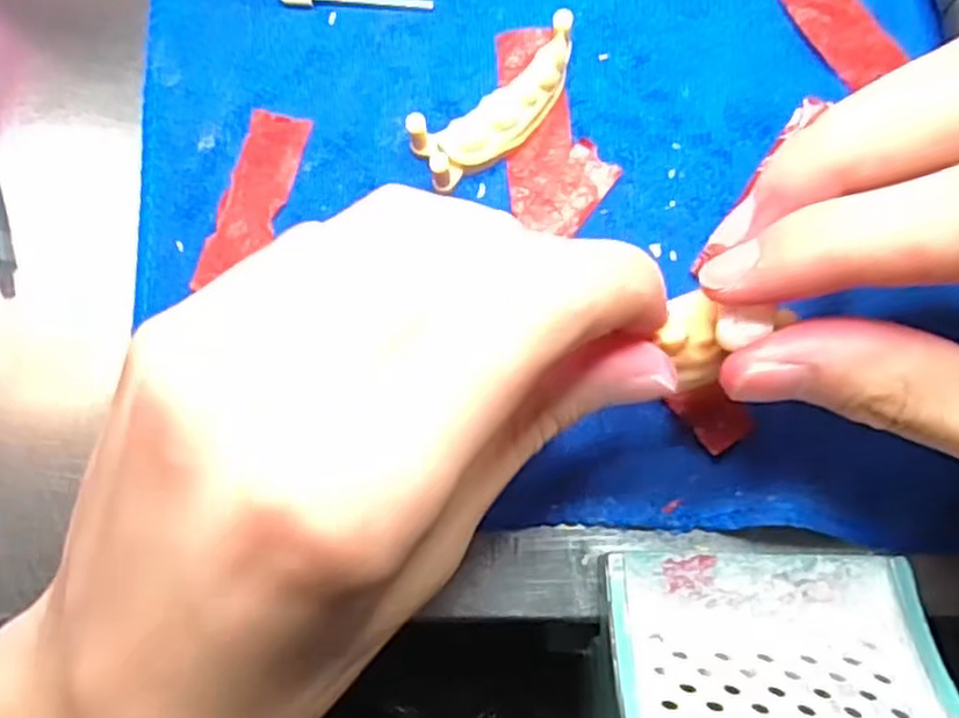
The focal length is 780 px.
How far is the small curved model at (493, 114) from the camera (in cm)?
22.3
